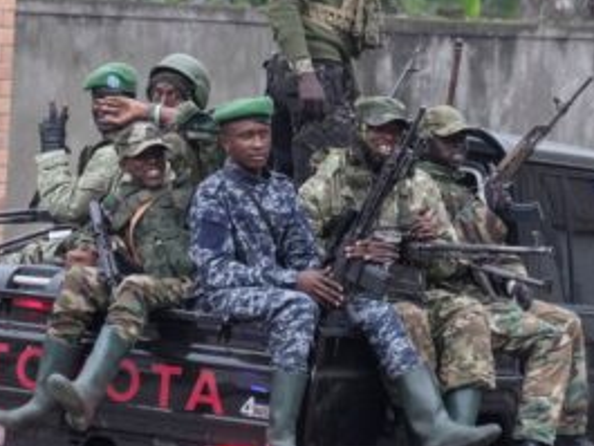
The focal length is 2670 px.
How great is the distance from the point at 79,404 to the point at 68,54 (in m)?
7.47

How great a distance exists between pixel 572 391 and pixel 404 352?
983 mm

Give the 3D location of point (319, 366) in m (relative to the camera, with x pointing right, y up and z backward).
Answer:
(0.07, -0.46, -8.56)

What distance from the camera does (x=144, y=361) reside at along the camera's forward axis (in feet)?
28.8

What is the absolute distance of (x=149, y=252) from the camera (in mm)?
9240

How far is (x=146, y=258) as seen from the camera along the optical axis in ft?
30.3

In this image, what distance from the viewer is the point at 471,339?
9041mm

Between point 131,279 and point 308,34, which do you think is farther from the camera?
point 308,34

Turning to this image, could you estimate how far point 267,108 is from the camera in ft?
29.6

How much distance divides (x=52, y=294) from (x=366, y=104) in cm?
127

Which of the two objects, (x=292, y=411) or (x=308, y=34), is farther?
(x=308, y=34)

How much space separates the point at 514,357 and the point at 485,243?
430 mm

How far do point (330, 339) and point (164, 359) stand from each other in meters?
0.55

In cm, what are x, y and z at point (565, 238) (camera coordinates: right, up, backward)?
(103, -6, -1016)

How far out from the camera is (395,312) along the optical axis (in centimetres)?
881

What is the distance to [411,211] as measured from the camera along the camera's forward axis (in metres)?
9.23

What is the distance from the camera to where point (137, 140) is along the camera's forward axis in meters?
9.44

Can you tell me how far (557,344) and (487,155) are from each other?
0.88 meters

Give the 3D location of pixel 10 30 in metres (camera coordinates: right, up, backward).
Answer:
(-1.63, 1.10, -15.37)

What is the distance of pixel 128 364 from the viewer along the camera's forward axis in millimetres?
8794
